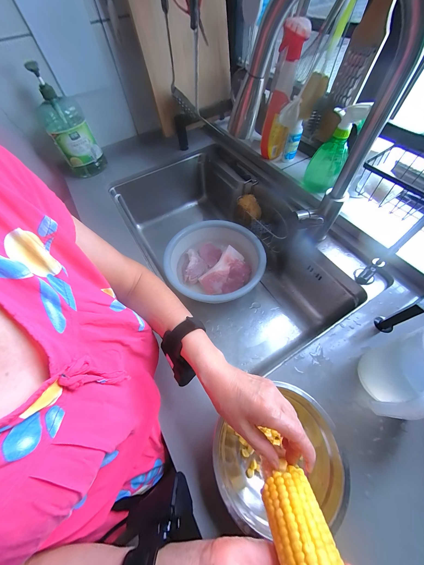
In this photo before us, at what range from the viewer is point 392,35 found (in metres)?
0.355

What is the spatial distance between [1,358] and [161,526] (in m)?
0.249

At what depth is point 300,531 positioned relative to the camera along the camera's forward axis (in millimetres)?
179

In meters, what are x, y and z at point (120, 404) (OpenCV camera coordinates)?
(-0.110, 0.146, 0.242)

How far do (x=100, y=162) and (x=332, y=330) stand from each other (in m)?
0.927

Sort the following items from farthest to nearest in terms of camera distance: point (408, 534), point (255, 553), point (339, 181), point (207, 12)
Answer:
point (207, 12)
point (339, 181)
point (408, 534)
point (255, 553)

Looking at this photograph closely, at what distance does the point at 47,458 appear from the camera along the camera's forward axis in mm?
152

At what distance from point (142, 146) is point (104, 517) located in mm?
1013

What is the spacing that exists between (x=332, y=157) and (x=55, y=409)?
68.0cm

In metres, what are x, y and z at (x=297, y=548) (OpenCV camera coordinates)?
(0.074, 0.229, 0.174)

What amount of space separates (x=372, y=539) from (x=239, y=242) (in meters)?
0.670

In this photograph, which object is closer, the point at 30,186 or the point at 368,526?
the point at 30,186

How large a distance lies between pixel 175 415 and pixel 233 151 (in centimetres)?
84.5

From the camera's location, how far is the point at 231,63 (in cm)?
76.1

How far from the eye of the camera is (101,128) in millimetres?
769

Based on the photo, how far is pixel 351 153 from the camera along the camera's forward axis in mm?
383

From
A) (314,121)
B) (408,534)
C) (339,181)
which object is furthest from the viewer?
(314,121)

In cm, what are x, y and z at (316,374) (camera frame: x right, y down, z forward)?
(18.9, 16.7, 36.4)

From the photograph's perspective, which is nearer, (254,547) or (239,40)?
(254,547)

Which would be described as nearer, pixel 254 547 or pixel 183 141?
pixel 254 547

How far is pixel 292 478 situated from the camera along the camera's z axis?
0.209 metres

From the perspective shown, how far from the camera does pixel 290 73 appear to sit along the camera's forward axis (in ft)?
1.853

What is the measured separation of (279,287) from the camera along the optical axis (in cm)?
68.5
